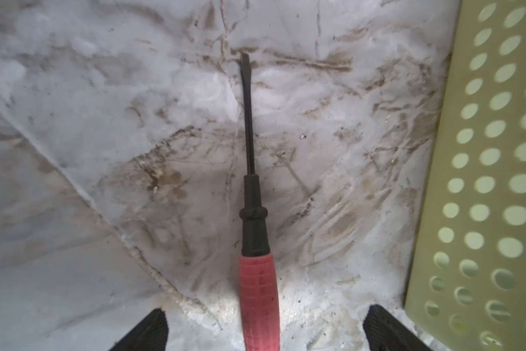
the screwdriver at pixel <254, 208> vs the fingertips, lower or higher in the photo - higher
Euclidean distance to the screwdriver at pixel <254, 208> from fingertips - 4.9 centimeters
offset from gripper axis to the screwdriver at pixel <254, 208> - left 0.7 centimeters; up 2.7 centimeters
